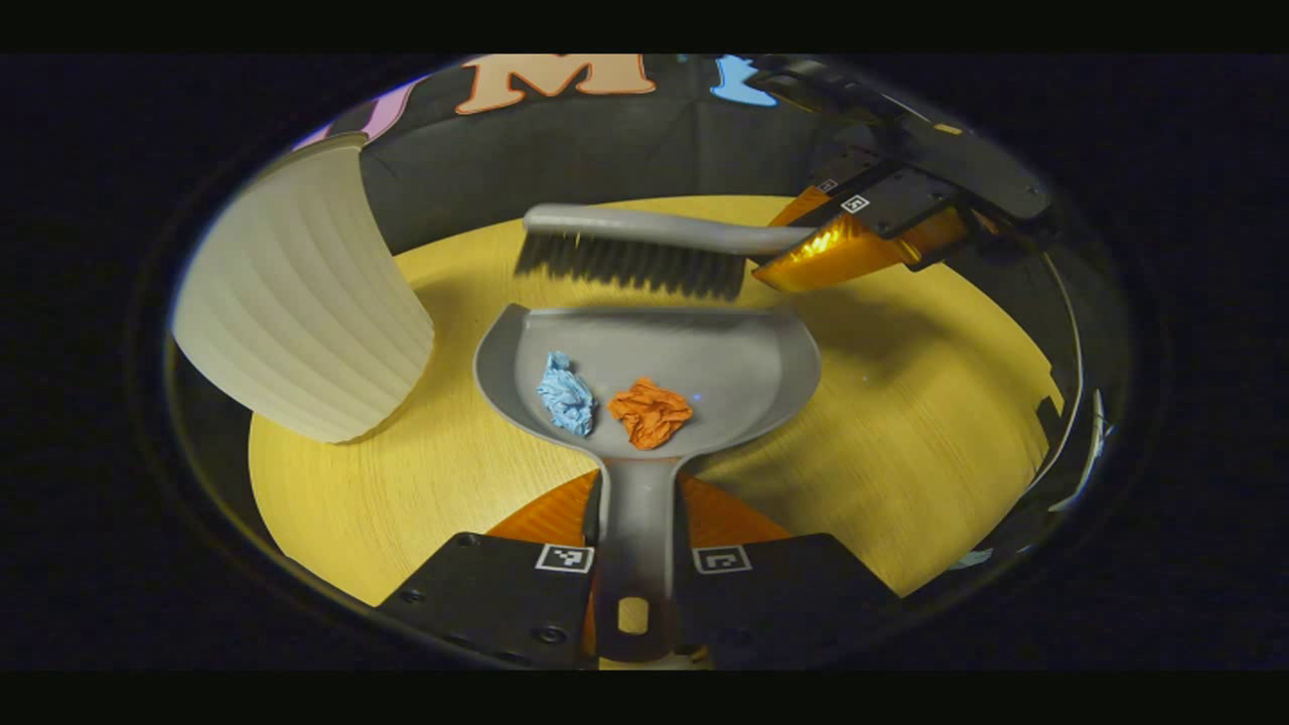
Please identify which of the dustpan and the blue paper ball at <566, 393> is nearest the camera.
blue paper ball

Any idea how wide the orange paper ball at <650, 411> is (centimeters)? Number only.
3.8

